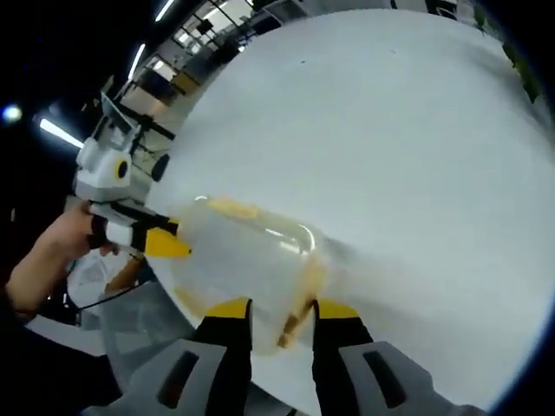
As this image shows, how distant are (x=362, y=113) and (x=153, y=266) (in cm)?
54.9

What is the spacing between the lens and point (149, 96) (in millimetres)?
3509

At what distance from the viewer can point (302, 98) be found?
282 millimetres

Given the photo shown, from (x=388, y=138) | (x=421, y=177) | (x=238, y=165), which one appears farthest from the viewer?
(x=238, y=165)

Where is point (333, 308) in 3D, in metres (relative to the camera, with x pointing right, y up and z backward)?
(0.031, -0.055, -0.092)

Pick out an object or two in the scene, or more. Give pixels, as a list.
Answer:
- container (247, 256)

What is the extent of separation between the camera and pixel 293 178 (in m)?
0.236

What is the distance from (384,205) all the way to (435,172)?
77 mm

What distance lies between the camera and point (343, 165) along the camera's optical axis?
206mm

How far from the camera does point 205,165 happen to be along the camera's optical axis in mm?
365

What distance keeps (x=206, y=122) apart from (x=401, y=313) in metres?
0.587

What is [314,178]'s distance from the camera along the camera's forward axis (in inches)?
8.67

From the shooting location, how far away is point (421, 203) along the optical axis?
148 mm

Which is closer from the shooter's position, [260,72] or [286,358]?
[286,358]

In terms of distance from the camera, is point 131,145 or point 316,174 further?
point 131,145

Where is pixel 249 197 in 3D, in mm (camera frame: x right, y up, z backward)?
(-45, 24, -266)

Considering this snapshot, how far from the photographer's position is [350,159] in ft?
0.665

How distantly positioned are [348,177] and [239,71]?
2.003 ft
